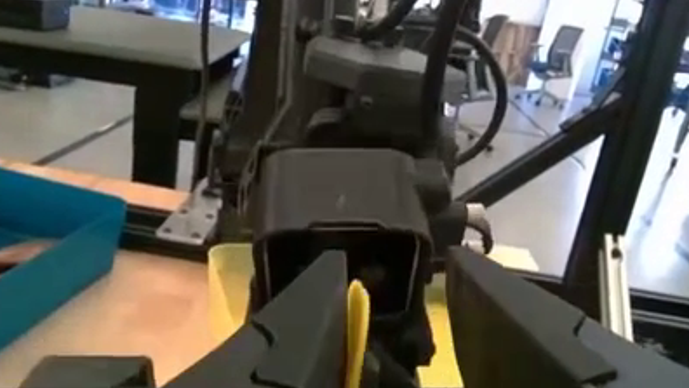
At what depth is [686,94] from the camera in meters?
4.35

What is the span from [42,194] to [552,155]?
49.5cm

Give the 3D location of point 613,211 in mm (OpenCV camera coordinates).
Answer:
(258, 16, 541)

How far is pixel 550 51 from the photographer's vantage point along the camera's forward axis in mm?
4788

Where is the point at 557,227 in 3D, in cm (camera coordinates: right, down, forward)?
(118.2, 18.1, 313.9)

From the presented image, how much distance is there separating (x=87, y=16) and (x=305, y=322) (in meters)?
1.24

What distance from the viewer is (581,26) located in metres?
4.69

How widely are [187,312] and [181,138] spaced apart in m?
0.50

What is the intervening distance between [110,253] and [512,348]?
20.32 inches

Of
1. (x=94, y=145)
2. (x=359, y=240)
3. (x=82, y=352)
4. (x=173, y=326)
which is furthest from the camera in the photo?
(x=94, y=145)

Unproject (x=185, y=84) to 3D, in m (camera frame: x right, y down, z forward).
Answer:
(-0.257, -0.178, 0.902)

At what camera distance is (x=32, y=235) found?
56.2 cm

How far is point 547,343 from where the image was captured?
0.07 meters

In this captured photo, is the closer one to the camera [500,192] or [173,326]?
[173,326]

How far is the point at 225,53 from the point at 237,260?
664 millimetres

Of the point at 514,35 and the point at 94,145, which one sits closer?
the point at 94,145

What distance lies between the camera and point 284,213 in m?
0.16

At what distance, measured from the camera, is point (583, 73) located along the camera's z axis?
15.485ft

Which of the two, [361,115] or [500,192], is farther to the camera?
[500,192]

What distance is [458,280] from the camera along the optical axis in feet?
0.32

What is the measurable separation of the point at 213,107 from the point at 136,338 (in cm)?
54.1

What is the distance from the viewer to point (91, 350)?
1.422 ft

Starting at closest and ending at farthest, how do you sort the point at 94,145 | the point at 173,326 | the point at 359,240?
the point at 359,240, the point at 173,326, the point at 94,145
